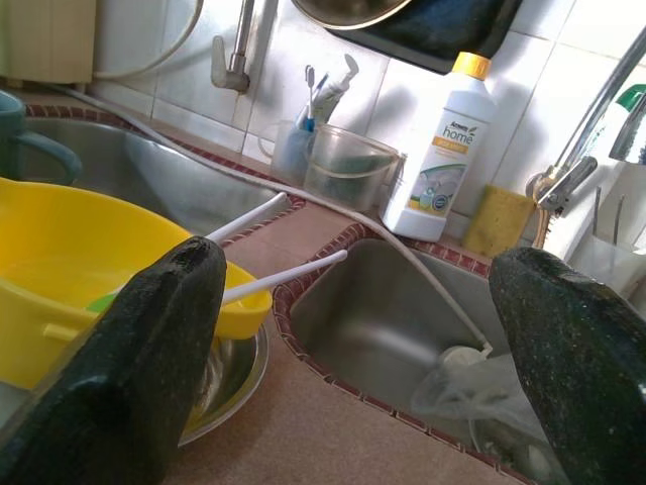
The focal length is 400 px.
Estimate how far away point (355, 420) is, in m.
0.21
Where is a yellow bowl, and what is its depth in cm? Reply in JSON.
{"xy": [75, 243], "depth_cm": 20.2}
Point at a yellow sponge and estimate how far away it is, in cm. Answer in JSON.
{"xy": [497, 227], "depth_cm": 54.3}
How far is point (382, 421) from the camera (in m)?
0.22
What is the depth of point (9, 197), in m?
0.18
